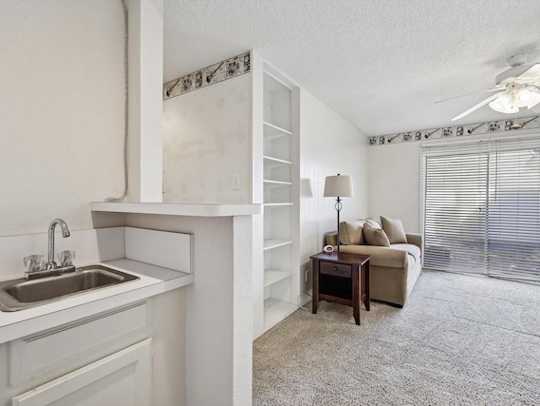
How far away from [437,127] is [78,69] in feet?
15.6

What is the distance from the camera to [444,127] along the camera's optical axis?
431 centimetres

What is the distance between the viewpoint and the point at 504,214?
3900 millimetres

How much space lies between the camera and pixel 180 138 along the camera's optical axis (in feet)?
9.00

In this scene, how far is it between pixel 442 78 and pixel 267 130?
5.74ft

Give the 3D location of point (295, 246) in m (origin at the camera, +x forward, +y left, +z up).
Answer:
(2.80, -0.26, -0.45)

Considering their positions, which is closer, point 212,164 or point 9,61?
point 9,61

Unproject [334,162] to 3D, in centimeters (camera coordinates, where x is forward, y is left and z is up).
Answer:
(363, -87, 55)

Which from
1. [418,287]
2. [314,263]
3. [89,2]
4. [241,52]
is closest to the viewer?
[89,2]

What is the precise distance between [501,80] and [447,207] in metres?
2.48

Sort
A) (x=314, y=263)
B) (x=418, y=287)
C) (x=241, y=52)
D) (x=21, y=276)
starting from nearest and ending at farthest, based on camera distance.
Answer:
(x=21, y=276)
(x=241, y=52)
(x=314, y=263)
(x=418, y=287)

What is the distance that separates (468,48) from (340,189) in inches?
60.6

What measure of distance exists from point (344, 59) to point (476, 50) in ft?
3.26

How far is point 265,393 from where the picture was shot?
1.59 meters

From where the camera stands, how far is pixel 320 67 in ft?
7.89

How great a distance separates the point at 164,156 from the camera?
2912mm

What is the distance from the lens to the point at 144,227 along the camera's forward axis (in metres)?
1.40

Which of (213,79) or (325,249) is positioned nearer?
(213,79)

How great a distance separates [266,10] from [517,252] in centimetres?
451

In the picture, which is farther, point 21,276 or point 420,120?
point 420,120

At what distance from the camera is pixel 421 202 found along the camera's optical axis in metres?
4.49

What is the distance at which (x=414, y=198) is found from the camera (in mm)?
4565

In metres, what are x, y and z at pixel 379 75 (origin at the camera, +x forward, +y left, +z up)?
(2.54, -1.03, 1.19)
